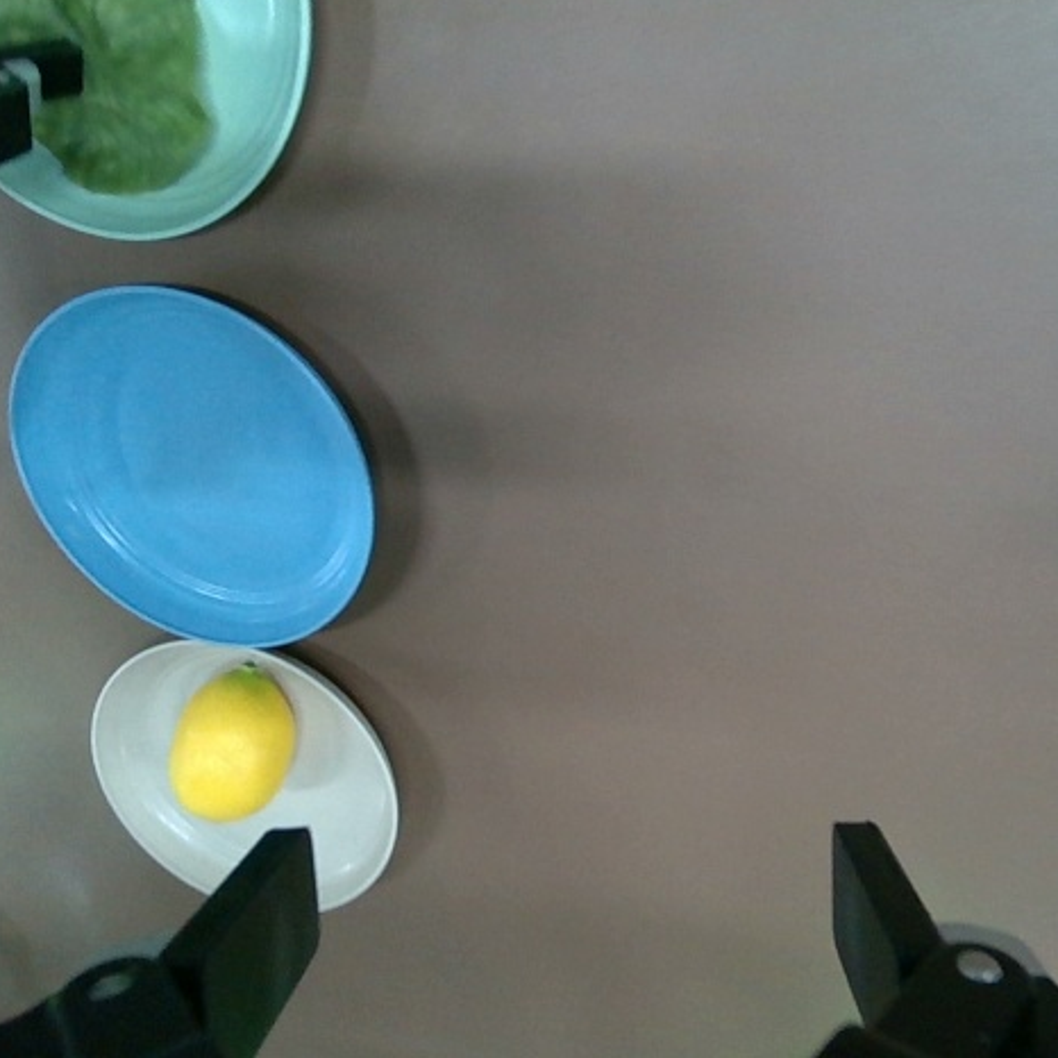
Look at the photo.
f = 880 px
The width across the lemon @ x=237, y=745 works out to 6 cm.
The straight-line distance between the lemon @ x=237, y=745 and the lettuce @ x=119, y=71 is 34 cm.
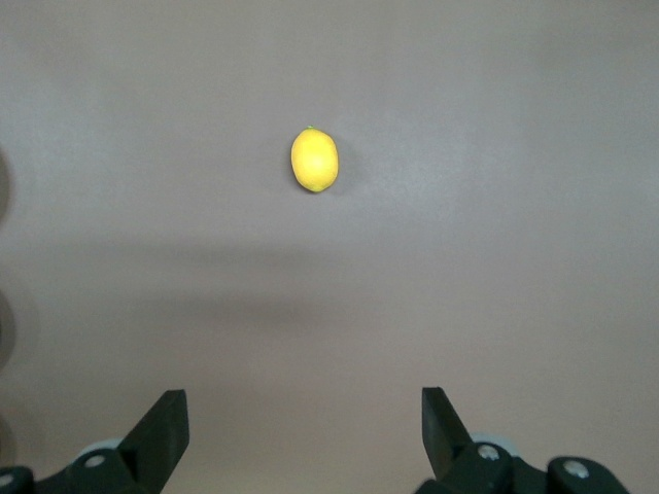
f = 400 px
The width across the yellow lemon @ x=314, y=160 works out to 7 cm.
